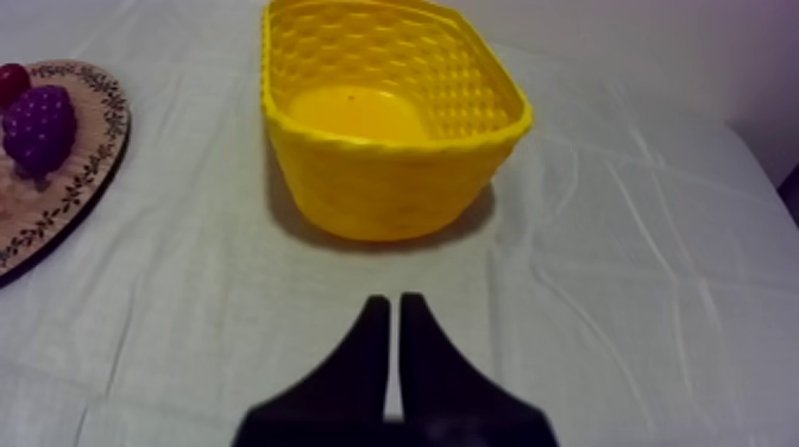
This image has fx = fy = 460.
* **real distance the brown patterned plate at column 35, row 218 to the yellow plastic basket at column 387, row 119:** 0.316 m
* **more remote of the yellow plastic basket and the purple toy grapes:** the yellow plastic basket
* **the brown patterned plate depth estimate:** 0.257 m
